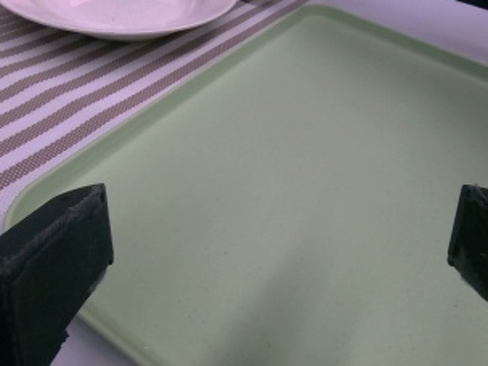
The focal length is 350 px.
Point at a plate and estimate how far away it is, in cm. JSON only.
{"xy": [127, 10], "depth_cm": 33.1}
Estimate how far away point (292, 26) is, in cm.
36.1
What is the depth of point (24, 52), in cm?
27.4
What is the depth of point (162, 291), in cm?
16.2
